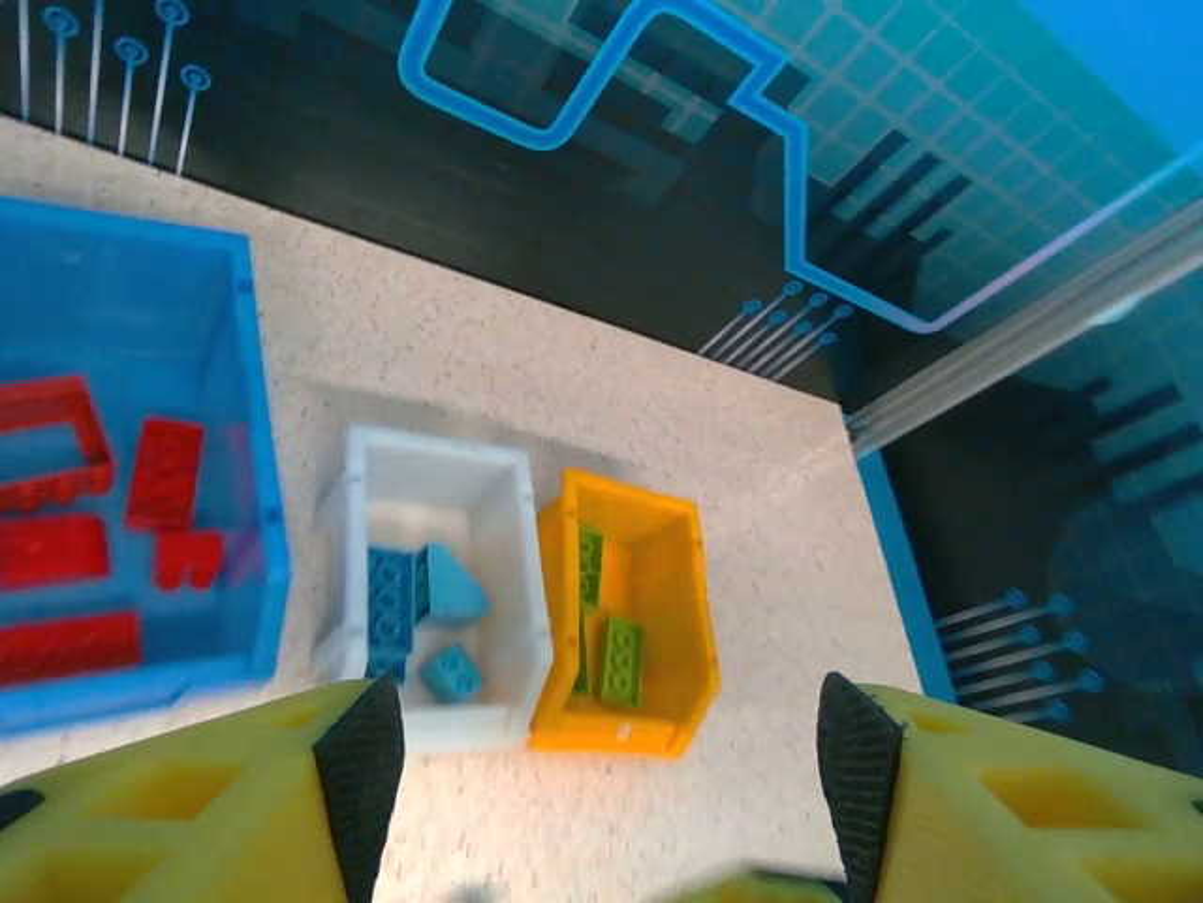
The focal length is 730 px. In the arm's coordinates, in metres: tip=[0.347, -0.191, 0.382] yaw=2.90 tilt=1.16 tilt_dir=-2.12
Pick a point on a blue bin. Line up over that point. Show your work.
Blue bin: at (264, 508)
Going straight down, the gripper lands at: (179, 875)
Gap right in the picture ≈ -0.021 m, after correcting for the viewing angle (in raw pixels, the point is right of the landing spot)
Gap up in the picture ≈ 0.145 m
Picture right, in the arm's axes = (cos(yaw), sin(yaw)) = (cos(2.90), sin(2.90)) = (-0.971, 0.239)
Picture up, in the arm's axes = (-sin(yaw), cos(yaw)) = (-0.239, -0.971)
Move = gap right × picture right + gap up × picture up = -0.021 × (-0.971, 0.239) + 0.145 × (-0.239, -0.971) = (-0.014, -0.146) m
Target = tip + move = (0.347, -0.191) + (-0.014, -0.146) = (0.333, -0.337) m
Length of the move = √((-0.014)² + (-0.146)²) = 0.147 m
Lined up before the move (within 0.02 m)? 0.147 ≥ 0.02, so no
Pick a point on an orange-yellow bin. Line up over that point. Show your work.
Orange-yellow bin: at (687, 621)
Going straight down, the gripper lands at: (179, 875)
Gap right in the picture ≈ 0.275 m
Gap up in the picture ≈ 0.169 m
Picture right, in the arm's axes = (cos(yaw), sin(yaw)) = (cos(2.90), sin(2.90)) = (-0.971, 0.239)
Picture up, in the arm's axes = (-sin(yaw), cos(yaw)) = (-0.239, -0.971)
Move = gap right × picture right + gap up × picture up = 0.275 × (-0.971, 0.239) + 0.169 × (-0.239, -0.971) = (-0.307, -0.098) m
Target = tip + move = (0.347, -0.191) + (-0.307, -0.098) = (0.040, -0.289) m
Length of the move = √((-0.307)² + (-0.098)²) = 0.322 m
Lined up before the move (within 0.02 m)? 0.322 ≥ 0.02, so no
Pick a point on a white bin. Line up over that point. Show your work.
White bin: at (437, 454)
Going straight down, the gripper lands at: (179, 875)
Gap right in the picture ≈ 0.069 m
Gap up in the picture ≈ 0.229 m
Picture right, in the arm's axes = (cos(yaw), sin(yaw)) = (cos(2.90), sin(2.90)) = (-0.971, 0.239)
Picture up, in the arm's axes = (-sin(yaw), cos(yaw)) = (-0.239, -0.971)
Move = gap right × picture right + gap up × picture up = 0.069 × (-0.971, 0.239) + 0.229 × (-0.239, -0.971) = (-0.122, -0.206) m
Target = tip + move = (0.347, -0.191) + (-0.122, -0.206) = (0.225, -0.397) m
Length of the move = √((-0.122)² + (-0.206)²) = 0.239 m
Lined up before the move (within 0.02 m)? 0.239 ≥ 0.02, so no
